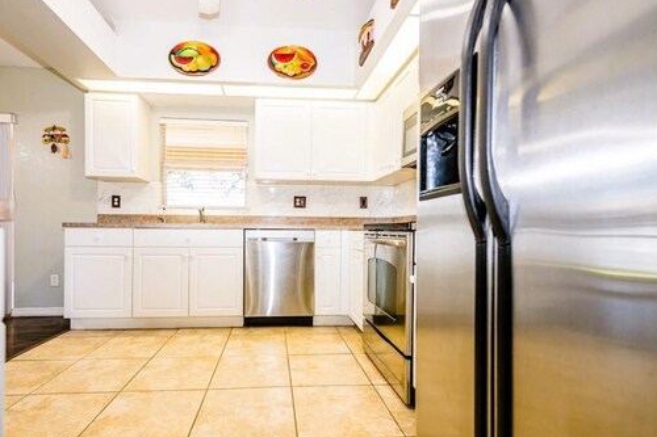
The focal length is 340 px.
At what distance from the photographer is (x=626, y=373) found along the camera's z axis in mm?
511

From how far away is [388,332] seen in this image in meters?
1.98

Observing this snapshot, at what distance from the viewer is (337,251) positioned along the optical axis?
3.16 metres

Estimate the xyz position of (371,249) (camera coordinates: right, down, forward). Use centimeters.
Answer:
(28, 22, 237)

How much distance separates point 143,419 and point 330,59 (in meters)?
3.06

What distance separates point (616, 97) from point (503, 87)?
0.24m

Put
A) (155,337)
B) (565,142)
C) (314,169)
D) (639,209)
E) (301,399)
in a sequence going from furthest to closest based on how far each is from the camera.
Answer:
(314,169) → (155,337) → (301,399) → (565,142) → (639,209)

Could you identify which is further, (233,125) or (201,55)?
(233,125)

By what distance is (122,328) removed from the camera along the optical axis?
2.81 m

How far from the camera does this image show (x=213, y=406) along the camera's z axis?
63.8 inches

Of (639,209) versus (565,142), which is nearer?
(639,209)

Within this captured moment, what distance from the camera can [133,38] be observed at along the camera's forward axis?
9.29ft

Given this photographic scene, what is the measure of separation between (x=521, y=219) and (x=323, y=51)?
293cm

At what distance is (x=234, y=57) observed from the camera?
300cm

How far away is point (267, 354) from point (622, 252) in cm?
221

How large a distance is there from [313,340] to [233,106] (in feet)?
8.34

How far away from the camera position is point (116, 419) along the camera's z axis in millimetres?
1460

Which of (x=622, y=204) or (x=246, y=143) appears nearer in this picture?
(x=622, y=204)

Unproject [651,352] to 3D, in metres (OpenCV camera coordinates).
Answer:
(0.41, 0.17, 0.48)

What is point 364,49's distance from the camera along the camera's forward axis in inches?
112

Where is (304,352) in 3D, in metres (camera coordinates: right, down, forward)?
(-0.19, 0.98, 2.42)

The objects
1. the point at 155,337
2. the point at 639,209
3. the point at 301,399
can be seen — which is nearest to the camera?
the point at 639,209

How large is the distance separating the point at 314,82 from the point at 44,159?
9.62 ft
